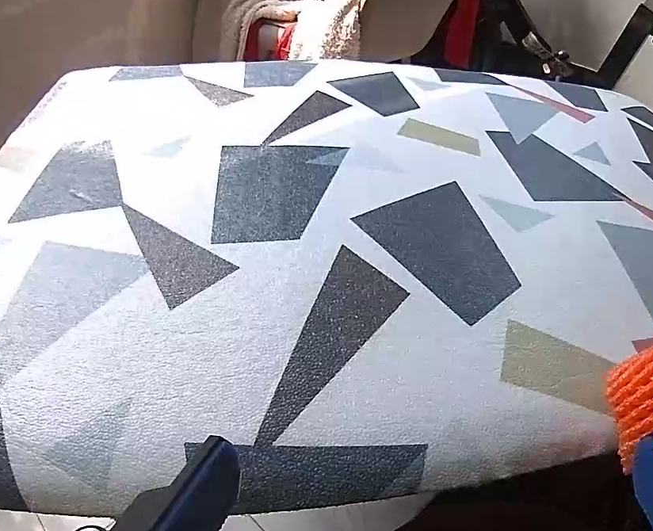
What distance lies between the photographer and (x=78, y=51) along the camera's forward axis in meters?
1.041

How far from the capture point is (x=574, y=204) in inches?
15.61

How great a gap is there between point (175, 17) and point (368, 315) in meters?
1.214

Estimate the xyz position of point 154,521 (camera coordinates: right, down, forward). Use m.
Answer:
(-0.036, 0.047, 0.081)

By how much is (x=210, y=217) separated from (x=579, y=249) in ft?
0.941

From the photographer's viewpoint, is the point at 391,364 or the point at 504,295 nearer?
the point at 391,364

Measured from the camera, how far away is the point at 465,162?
44.0 cm

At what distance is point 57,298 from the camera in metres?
0.293

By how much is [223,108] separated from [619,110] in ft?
1.866

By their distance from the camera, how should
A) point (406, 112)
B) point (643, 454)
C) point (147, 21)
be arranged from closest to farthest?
point (643, 454)
point (406, 112)
point (147, 21)

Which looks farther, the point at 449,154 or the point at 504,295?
the point at 449,154

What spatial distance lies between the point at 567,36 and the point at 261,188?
4.646 ft

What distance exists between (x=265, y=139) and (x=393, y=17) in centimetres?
66.4

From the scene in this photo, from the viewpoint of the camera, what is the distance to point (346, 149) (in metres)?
0.448

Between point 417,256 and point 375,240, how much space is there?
0.106ft

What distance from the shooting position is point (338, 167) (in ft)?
1.377

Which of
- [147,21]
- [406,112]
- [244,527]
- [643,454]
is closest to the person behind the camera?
[643,454]

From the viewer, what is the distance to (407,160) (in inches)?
17.18

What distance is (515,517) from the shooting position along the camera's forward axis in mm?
338

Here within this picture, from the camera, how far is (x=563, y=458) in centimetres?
22.8

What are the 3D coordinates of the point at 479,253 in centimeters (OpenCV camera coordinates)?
(10.9, -0.9, 33.8)

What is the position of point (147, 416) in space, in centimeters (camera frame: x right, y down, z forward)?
(-9.6, 7.5, 23.4)

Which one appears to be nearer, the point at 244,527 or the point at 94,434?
the point at 94,434
